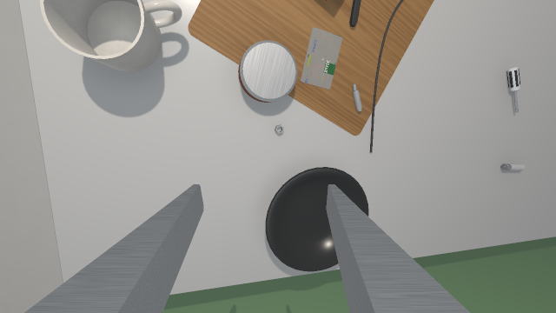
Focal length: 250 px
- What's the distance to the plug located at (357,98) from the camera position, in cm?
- Roughly 42.7 centimeters from the viewpoint.
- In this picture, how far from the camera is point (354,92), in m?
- Looks like 0.426 meters.
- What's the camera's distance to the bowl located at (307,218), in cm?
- That's 45.1 centimeters.
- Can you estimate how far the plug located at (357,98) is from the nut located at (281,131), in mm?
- The distance is about 143 millimeters.
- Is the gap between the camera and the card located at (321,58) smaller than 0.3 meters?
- no
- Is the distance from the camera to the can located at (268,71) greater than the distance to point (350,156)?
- no
